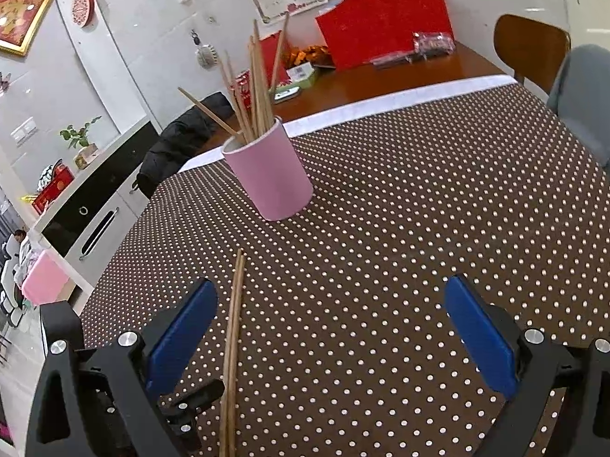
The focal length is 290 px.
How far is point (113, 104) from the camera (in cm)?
125.7
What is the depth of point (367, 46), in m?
0.809
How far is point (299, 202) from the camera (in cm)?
35.8
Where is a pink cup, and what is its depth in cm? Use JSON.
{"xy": [266, 166], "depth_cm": 31.9}
